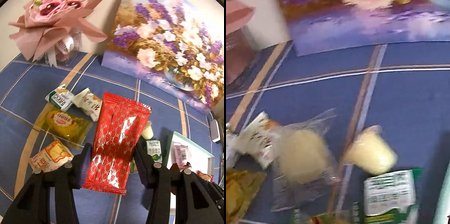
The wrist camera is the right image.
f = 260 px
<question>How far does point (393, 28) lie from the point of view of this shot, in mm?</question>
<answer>370 millimeters</answer>
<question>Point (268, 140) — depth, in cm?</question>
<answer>30.6 centimeters</answer>
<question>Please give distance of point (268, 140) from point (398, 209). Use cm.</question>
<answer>18.6 centimeters</answer>
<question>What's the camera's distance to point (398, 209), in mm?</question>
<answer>184 millimeters</answer>
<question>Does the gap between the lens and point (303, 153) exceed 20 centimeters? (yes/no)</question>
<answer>yes</answer>
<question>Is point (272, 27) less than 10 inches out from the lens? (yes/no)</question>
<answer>no</answer>
